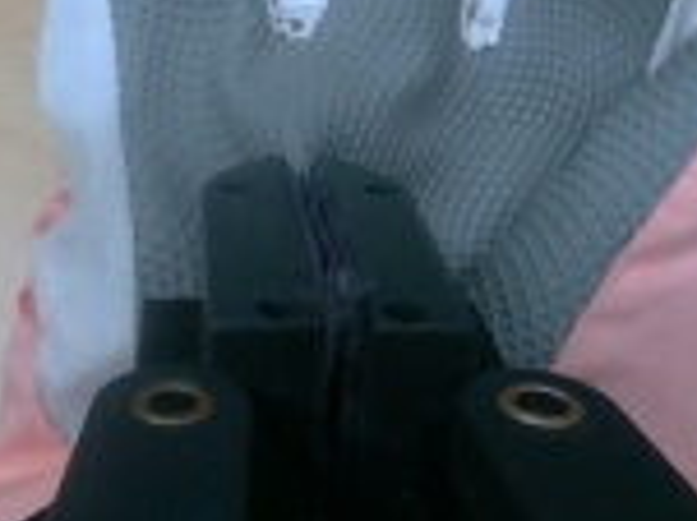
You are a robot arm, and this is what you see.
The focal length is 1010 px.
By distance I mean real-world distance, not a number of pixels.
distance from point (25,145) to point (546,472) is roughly 25.0 centimeters
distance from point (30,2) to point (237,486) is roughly 29.4 centimeters
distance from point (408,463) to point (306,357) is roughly 1.2 centimeters
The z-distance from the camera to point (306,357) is 8.0 centimeters.
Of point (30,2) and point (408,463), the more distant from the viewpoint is point (30,2).
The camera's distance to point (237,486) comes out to 6.3 centimeters.
